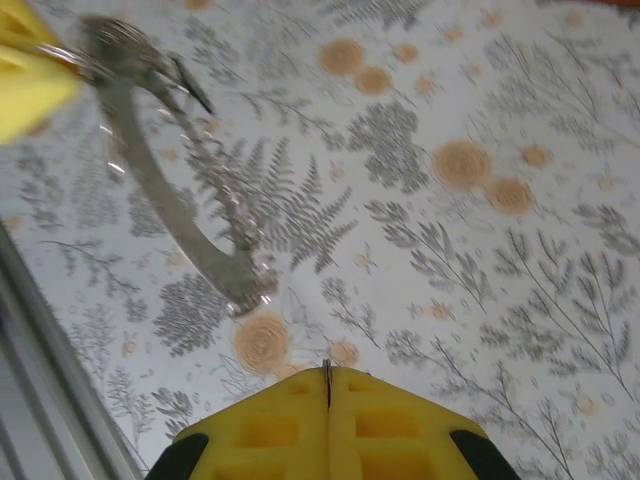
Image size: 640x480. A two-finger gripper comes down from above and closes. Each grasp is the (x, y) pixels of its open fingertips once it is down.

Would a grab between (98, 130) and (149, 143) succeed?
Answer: Yes

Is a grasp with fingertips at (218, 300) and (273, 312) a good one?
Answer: No

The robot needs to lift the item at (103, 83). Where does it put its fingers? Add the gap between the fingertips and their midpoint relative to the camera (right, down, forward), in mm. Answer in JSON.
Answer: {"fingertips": [[81, 115], [166, 159]], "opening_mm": 45, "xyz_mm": [-73, -38, 141]}

